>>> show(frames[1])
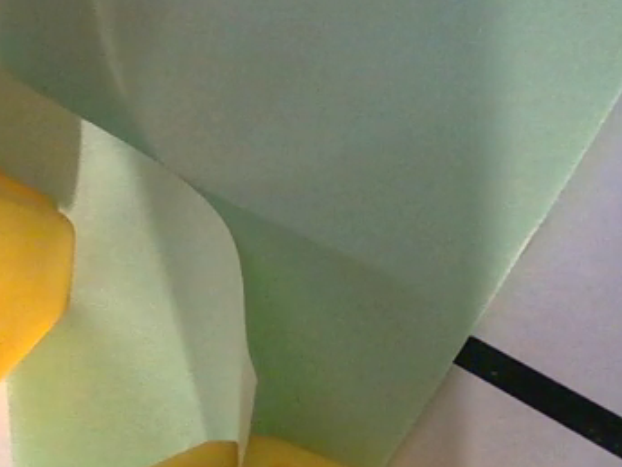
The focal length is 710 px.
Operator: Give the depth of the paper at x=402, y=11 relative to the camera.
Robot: 9.4 cm
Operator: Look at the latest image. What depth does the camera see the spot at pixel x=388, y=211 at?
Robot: 9.3 cm
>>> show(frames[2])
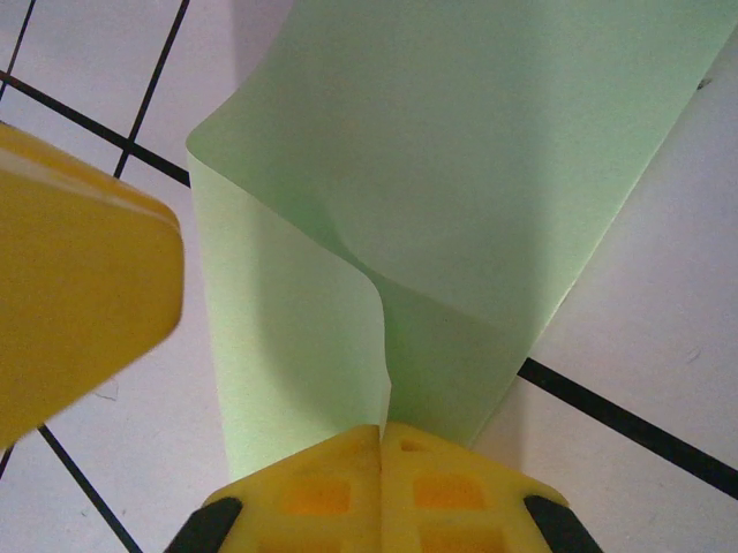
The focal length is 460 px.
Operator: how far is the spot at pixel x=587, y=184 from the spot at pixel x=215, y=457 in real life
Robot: 10.8 cm
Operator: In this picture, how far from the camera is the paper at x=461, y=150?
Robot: 9.5 cm
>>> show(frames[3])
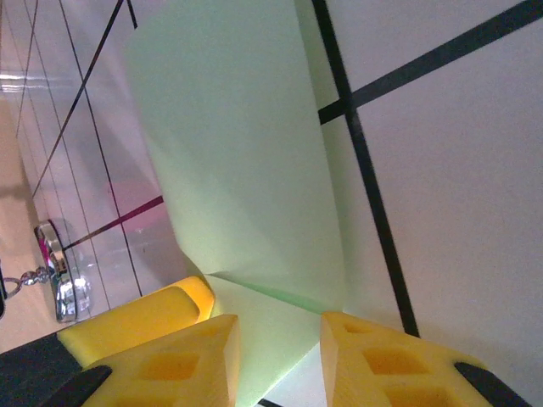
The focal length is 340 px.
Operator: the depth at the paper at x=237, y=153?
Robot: 11.3 cm
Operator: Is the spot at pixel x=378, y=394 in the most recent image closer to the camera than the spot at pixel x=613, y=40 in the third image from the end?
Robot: yes
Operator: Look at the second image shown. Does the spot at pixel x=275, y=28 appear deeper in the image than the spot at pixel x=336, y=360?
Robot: yes
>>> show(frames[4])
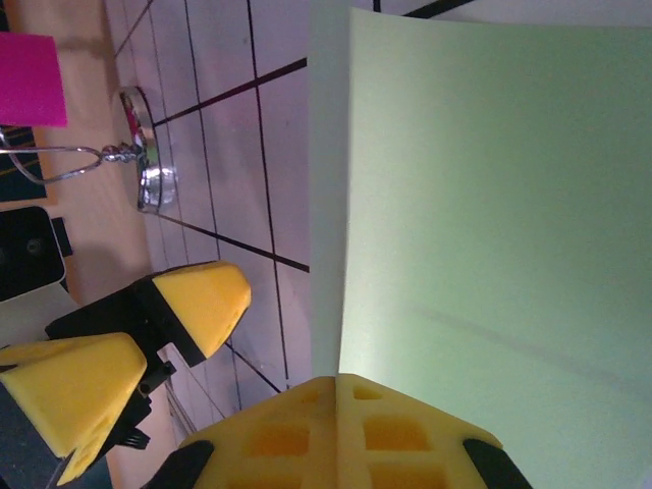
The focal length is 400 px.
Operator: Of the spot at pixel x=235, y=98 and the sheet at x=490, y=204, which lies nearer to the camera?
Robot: the sheet at x=490, y=204
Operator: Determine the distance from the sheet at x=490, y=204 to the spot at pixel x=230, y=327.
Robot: 16.4 cm
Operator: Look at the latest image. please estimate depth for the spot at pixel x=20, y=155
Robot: 53.9 cm
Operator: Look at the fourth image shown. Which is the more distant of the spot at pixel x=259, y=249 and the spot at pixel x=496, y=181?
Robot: the spot at pixel x=259, y=249
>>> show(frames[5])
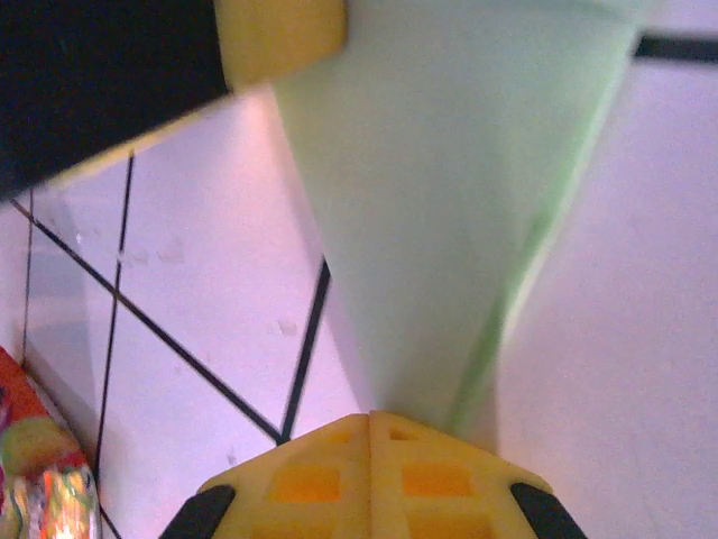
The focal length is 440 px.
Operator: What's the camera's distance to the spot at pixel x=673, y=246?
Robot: 6.2 cm
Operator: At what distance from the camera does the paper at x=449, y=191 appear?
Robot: 8.2 cm
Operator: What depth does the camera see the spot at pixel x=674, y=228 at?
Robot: 6.1 cm
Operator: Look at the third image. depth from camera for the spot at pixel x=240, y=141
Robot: 11.1 cm
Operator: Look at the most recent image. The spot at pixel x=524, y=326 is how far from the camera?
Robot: 7.5 cm
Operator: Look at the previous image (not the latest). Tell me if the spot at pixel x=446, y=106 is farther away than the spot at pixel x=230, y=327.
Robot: no
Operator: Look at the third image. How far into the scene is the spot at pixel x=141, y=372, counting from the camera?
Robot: 6.5 cm
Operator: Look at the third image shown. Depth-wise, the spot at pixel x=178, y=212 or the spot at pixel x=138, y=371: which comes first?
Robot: the spot at pixel x=138, y=371
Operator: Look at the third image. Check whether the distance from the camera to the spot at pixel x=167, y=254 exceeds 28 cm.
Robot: no
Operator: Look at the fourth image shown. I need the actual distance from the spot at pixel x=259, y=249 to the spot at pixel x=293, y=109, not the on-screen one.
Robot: 9.9 cm
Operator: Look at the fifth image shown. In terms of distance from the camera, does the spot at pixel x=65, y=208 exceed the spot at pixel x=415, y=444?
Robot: yes
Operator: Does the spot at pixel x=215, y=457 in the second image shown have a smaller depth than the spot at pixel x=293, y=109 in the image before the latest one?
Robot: yes
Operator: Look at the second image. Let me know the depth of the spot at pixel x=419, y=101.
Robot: 10.1 cm
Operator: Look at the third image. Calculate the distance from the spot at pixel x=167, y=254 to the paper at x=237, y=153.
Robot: 9.8 cm
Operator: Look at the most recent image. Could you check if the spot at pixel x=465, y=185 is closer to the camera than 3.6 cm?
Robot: no
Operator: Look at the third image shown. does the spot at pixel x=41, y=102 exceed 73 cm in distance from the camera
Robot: no
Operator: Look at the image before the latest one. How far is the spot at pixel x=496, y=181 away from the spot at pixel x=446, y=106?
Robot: 2.9 cm
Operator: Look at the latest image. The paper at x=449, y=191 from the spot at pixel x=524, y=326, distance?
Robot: 2.8 cm
